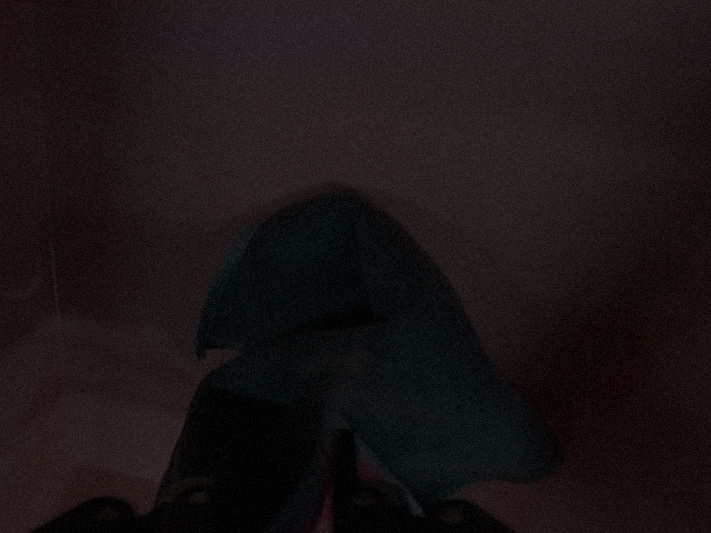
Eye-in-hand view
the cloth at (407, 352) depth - 15.6 centimetres.
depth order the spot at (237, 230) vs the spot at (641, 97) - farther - The spot at (237, 230).
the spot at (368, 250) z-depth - 16.2 centimetres.
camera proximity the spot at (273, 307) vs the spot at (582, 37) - The spot at (582, 37).
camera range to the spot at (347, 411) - 16.4 centimetres.
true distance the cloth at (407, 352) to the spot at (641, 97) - 9.8 centimetres.
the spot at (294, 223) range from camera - 17.1 centimetres.
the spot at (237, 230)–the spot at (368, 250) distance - 5.0 centimetres.
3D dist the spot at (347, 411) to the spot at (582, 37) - 12.6 centimetres.
